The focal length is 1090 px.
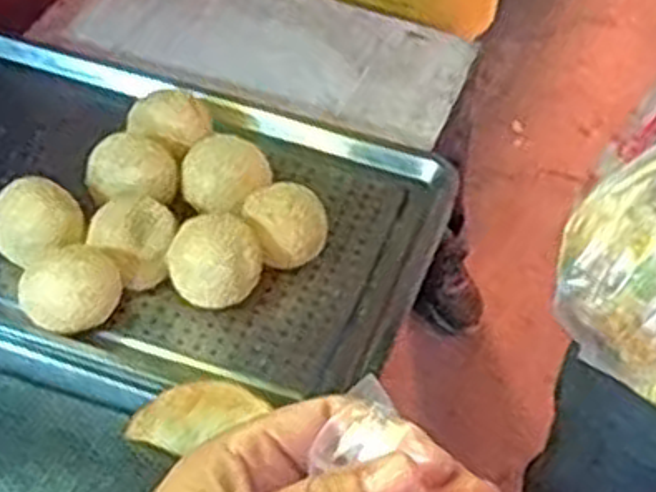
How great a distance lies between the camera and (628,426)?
1.06m

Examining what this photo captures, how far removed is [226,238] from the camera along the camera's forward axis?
997 millimetres

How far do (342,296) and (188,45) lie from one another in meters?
0.56

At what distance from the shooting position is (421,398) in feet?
7.08

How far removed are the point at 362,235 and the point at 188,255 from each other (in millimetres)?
204

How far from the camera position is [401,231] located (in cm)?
112.6

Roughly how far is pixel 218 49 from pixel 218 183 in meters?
0.44

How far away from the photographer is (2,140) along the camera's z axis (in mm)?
1153

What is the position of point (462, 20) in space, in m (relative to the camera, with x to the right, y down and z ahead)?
(0.207, -0.346, 1.739)

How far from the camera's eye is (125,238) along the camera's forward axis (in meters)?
1.02

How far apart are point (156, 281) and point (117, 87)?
33.9 centimetres

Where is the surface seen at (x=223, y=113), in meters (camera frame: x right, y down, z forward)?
(-0.115, -0.143, 1.207)

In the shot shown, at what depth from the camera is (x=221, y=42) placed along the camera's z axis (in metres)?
1.49

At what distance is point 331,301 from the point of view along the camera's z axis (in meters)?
1.04

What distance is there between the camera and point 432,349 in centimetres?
223.9

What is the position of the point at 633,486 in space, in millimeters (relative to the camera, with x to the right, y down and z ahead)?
(317, 250, 1131)
